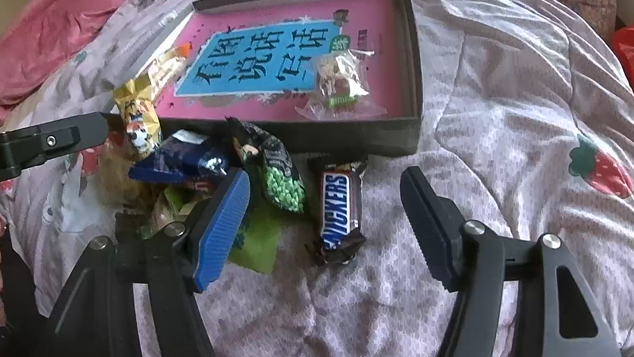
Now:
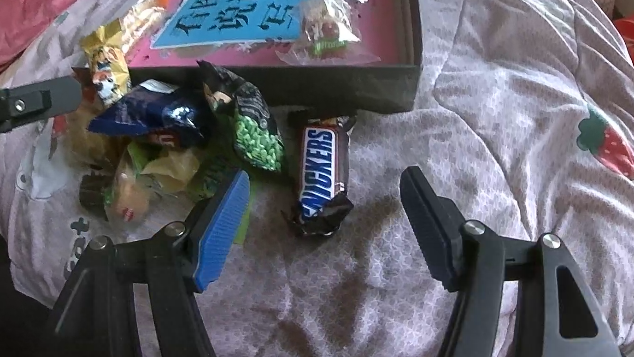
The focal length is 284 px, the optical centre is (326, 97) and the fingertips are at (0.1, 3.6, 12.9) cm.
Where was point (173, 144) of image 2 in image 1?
[207, 190]
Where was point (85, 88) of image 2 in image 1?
[113, 132]
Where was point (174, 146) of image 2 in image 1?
[208, 191]
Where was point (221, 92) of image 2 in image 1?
[249, 144]
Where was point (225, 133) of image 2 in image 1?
[254, 180]
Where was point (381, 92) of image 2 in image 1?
[388, 140]
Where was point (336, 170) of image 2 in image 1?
[351, 209]
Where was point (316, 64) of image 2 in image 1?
[331, 119]
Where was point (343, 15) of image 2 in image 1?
[352, 70]
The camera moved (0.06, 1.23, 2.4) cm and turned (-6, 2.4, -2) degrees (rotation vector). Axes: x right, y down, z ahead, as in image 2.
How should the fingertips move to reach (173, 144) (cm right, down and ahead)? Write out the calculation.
Match in image 1: (207, 190)
Lens distortion: too large to triangulate
Depth: about 13.5 cm
Right of the camera: about -8.2 cm
Down from the camera: about 2.5 cm
Offset = (right, down, depth) - fingertips = (-8.2, 2.5, 13.5) - (0.1, 3.6, 12.9) = (-8.3, -1.1, 0.6) cm
Between the fingers? no
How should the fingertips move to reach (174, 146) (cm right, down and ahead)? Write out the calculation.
Match in image 1: (208, 191)
Lens distortion: too large to triangulate
Depth: about 13.7 cm
Right of the camera: about -8.3 cm
Down from the camera: about 2.6 cm
Offset = (right, down, depth) - fingertips = (-8.3, 2.6, 13.7) - (0.1, 3.6, 12.9) = (-8.4, -1.0, 0.8) cm
Between the fingers? no
